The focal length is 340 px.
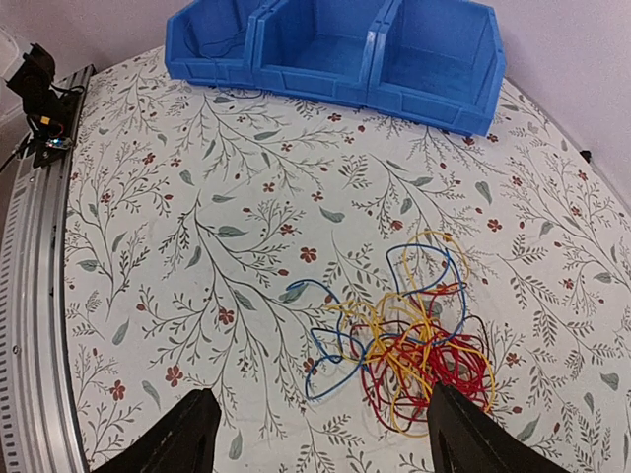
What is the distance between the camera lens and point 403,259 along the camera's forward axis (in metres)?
0.311

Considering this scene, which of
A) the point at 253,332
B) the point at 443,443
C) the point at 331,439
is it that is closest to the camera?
the point at 443,443

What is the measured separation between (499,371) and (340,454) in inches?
6.08

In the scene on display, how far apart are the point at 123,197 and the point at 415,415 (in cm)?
39.3

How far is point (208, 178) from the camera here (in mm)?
372

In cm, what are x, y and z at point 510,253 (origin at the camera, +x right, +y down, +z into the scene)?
(20.0, 2.0, 30.8)

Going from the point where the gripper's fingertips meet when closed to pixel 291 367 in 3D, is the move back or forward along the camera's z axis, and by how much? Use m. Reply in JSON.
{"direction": "forward", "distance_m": 0.172}

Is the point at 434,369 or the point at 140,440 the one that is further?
the point at 434,369

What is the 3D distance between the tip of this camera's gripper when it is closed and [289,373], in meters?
0.183

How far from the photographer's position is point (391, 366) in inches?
10.29

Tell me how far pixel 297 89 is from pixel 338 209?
0.586ft

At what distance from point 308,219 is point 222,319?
0.425ft

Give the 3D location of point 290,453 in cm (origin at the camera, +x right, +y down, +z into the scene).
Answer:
(-2.1, 17.5, 22.8)

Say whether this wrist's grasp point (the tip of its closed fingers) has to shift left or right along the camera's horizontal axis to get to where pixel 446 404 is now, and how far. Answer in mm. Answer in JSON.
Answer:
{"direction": "right", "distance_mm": 36}

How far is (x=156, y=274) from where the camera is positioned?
1.025ft

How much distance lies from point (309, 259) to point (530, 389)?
24.4 centimetres

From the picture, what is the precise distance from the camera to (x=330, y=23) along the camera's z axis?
511mm

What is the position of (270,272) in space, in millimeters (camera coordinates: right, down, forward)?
(-43, 36, 311)

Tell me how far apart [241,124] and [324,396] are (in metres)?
0.338

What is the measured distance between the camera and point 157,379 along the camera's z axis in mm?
259

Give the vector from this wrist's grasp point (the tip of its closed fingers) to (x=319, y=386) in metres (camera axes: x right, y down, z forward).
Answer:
(0.001, 0.072, 0.163)

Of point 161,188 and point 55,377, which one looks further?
point 161,188

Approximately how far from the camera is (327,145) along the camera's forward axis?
39.0 centimetres

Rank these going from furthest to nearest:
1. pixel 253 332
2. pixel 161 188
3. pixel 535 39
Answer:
pixel 535 39 > pixel 161 188 > pixel 253 332

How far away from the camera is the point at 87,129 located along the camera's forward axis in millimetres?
445

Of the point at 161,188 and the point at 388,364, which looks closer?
the point at 388,364

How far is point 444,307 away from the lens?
0.285 m
